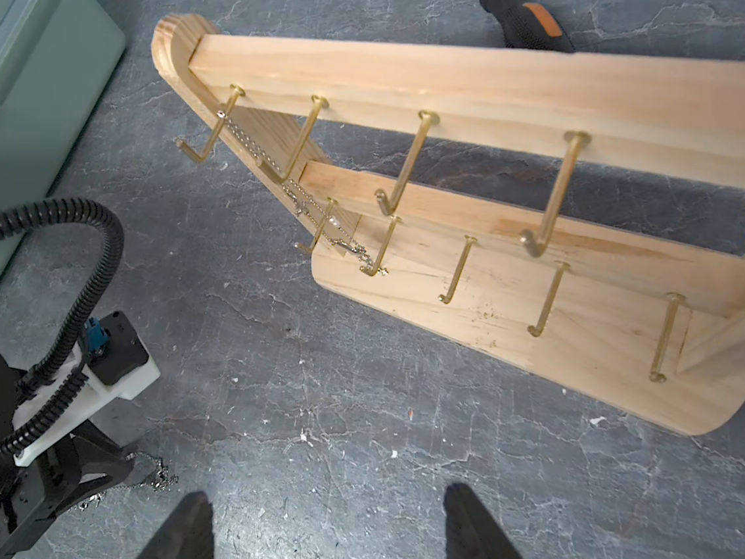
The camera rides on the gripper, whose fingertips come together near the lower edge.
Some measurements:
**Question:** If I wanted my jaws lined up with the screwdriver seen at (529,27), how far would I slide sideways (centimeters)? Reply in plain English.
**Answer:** The arm's lateral step to align the jaws with the screwdriver seen at (529,27) is 13.4 centimetres right.

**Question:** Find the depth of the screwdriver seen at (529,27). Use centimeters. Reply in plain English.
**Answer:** The screwdriver seen at (529,27) is at a depth of 29.4 centimetres.

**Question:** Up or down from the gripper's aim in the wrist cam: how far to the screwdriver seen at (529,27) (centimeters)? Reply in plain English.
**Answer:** In the gripper's frame, the screwdriver seen at (529,27) sits relative to its pointing line, up or down, at 9.5 centimetres up.

